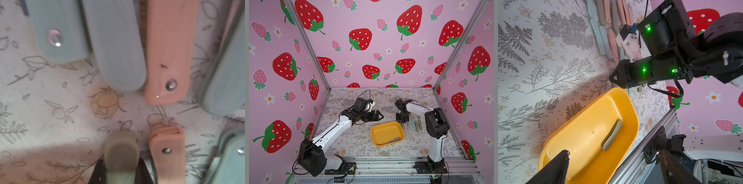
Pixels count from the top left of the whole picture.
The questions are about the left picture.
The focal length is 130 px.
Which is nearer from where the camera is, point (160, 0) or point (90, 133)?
point (160, 0)

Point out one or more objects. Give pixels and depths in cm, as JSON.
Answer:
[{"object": "salmon-pink plastic knife handle", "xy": [167, 156], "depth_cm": 8.4}]

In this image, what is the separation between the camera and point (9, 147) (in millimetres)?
85

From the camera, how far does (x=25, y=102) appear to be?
73mm

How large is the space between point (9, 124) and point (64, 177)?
52 mm

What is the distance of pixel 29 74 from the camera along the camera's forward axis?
0.222 feet

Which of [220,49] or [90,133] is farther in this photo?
[90,133]

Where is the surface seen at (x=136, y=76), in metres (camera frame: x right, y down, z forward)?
(0.006, -0.007, 0.061)

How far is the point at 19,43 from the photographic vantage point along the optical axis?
62mm

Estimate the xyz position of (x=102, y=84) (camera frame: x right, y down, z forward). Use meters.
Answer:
(-0.011, -0.004, 0.070)

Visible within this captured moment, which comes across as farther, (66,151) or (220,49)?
(66,151)

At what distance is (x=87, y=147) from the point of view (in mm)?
86

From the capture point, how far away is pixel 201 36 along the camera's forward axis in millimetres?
64

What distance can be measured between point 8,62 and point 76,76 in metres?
0.034

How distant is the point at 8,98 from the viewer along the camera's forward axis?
7.2 cm

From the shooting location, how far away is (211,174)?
9.2cm

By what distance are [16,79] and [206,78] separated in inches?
3.95

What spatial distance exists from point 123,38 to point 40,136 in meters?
0.077
